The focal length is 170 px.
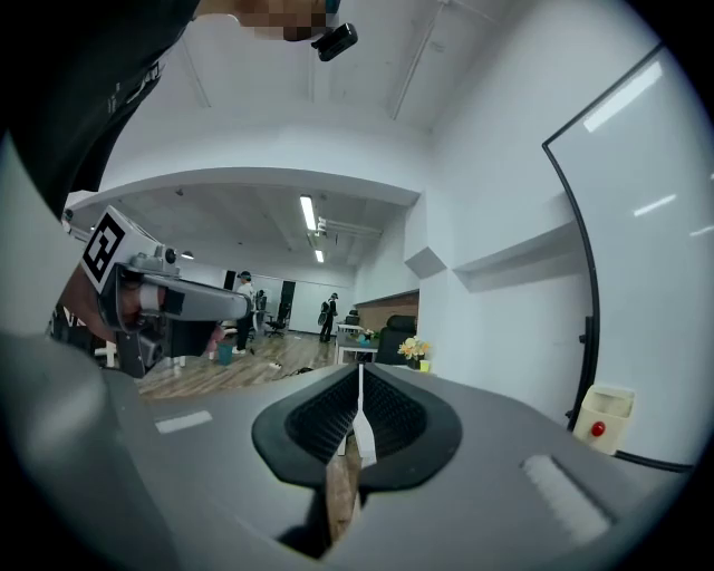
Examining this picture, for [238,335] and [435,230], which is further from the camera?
[238,335]

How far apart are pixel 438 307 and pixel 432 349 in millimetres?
310

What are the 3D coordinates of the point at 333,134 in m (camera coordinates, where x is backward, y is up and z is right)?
(-1.245, 1.383, -0.234)

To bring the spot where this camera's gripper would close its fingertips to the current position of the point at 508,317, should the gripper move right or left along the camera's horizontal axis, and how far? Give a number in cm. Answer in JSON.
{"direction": "right", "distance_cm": 81.1}

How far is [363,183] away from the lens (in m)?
1.249

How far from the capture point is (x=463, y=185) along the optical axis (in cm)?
97.3

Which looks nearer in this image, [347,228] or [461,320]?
[461,320]

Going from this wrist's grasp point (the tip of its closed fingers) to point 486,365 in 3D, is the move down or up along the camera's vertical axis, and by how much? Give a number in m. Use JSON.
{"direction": "down", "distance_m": 0.422}

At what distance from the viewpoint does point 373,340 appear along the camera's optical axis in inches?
92.93

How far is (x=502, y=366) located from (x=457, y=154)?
148.8 centimetres

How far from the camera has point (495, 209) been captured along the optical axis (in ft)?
2.328

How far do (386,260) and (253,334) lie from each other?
4399mm

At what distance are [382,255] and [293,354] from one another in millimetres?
2869

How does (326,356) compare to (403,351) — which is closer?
(403,351)

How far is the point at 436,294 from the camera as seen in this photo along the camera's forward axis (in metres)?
1.172

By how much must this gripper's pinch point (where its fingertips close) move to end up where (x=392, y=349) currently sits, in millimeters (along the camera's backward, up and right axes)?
(-1563, -624, 356)

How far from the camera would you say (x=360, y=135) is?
1.286 metres

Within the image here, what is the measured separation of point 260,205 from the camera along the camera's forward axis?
3.522 metres

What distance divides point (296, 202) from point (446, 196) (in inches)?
127.92

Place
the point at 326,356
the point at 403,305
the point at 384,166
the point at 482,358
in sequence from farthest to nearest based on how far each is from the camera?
1. the point at 326,356
2. the point at 403,305
3. the point at 384,166
4. the point at 482,358

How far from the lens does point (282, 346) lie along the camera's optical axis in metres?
4.042

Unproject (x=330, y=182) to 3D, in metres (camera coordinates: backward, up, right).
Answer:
(-1.262, 0.843, -0.228)

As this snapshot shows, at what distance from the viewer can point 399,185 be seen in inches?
48.70

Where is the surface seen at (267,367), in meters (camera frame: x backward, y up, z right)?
(-2.498, -1.411, -1.547)

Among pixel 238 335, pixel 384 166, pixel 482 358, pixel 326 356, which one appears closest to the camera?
pixel 482 358

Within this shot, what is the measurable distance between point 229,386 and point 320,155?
268.3 centimetres

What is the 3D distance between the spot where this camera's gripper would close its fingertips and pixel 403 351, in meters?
1.076
